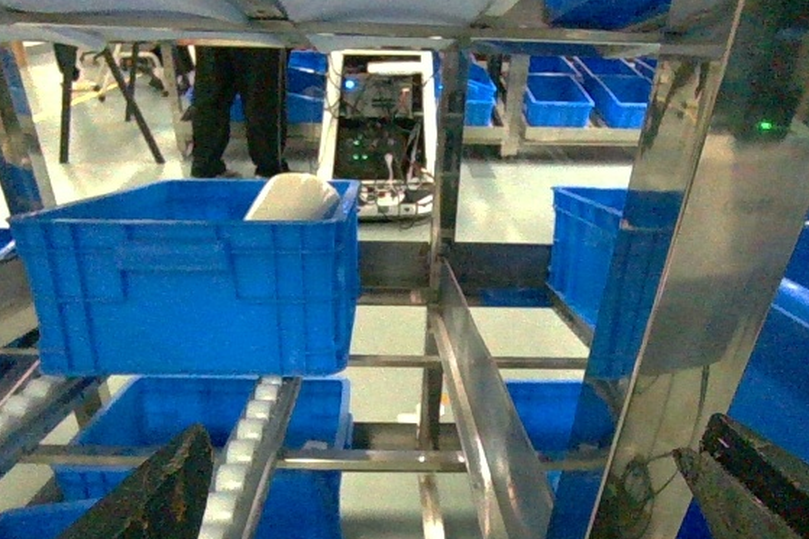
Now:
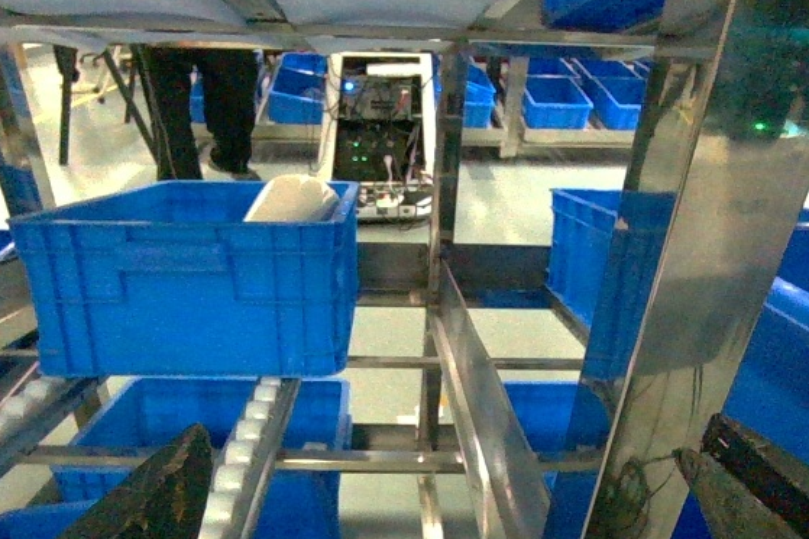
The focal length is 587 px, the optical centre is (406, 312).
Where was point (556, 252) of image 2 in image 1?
[558, 251]
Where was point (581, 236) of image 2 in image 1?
[583, 235]
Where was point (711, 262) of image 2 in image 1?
[717, 261]
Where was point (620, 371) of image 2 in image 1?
[624, 370]
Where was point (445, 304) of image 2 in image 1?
[446, 303]
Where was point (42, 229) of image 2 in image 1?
[43, 228]
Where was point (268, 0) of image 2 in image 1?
out of view
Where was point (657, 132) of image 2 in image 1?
[661, 131]
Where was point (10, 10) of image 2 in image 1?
[12, 8]
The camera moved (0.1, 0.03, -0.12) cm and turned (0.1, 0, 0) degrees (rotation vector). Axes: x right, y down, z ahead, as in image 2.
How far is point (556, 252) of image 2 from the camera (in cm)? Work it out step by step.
Match in image 1: (558, 251)
Lens distortion: small
Corrected for the turn = (558, 251) rotated by (-0.1, 0, 0) degrees = (558, 252)
Disparity in x = 558 − 556 = 2 px, too small to triangulate
Depth by eye ≈ 94.3 cm
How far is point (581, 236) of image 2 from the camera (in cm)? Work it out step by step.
Match in image 1: (583, 235)
Lens distortion: small
Corrected for the turn = (583, 235) rotated by (-0.1, 0, 0) degrees = (583, 236)
Disparity in x = 583 − 581 = 2 px, too small to triangulate
Depth by eye ≈ 83.8 cm
